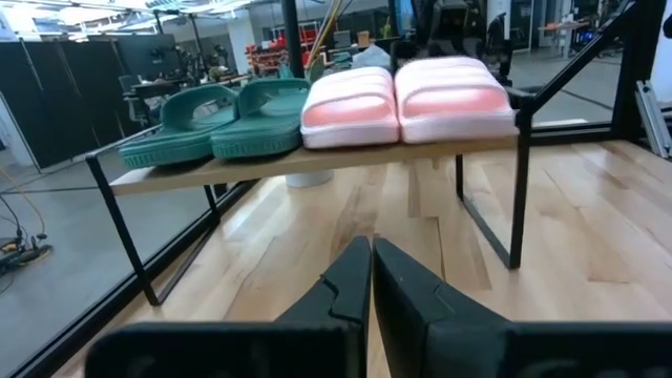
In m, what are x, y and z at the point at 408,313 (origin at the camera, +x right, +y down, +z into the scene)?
(0.014, 0.024, 0.067)

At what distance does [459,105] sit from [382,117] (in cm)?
8.0

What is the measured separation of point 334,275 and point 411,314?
0.064ft

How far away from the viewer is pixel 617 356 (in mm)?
36

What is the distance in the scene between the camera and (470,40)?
1.605 ft

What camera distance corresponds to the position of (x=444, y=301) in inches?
2.54

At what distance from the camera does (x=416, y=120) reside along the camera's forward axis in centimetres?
36.1

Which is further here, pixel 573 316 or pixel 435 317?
pixel 573 316

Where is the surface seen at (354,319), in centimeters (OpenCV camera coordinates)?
(0.3, 2.2, 5.8)

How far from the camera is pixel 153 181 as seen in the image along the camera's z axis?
1.391 feet

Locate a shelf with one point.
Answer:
(284, 163)

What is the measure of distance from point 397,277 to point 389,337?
0.64 inches

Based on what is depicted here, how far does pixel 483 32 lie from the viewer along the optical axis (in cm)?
50.4

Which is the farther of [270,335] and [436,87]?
[436,87]

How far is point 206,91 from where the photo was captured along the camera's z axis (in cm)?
48.4

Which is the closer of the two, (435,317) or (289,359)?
(289,359)

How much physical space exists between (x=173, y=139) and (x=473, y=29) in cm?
44.1

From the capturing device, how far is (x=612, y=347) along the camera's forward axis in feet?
0.12
